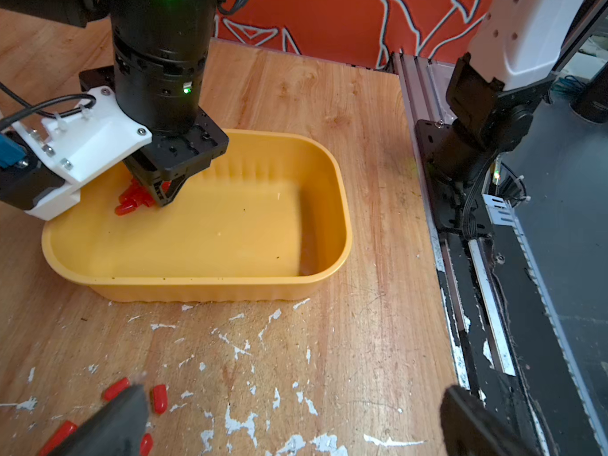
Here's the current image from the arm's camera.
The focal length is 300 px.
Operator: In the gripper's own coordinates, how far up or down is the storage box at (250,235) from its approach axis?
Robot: 2.5 inches down
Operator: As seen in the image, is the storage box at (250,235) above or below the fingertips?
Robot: above
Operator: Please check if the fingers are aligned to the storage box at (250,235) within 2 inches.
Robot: no
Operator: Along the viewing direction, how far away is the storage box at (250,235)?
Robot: 12.6 inches
